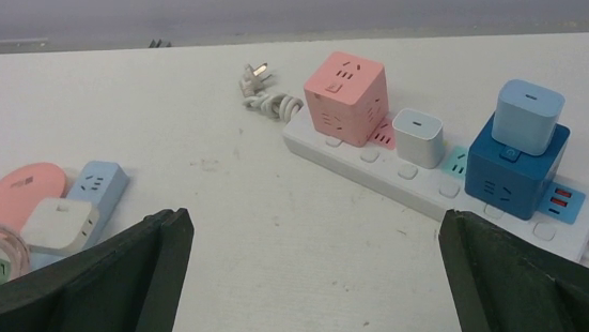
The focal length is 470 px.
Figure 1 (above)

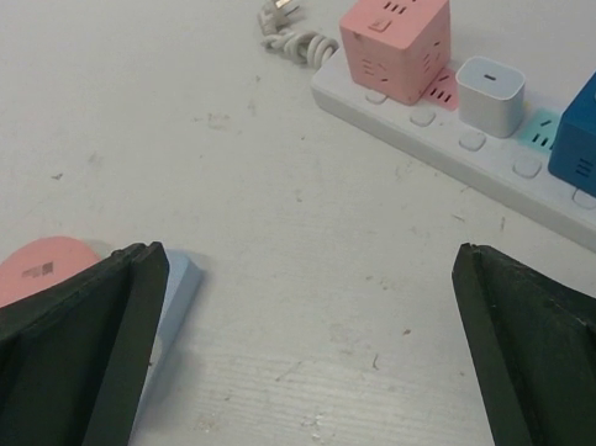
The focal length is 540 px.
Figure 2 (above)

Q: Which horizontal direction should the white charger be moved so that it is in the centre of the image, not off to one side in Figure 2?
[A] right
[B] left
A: [B]
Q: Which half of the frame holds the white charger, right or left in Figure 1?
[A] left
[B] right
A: [A]
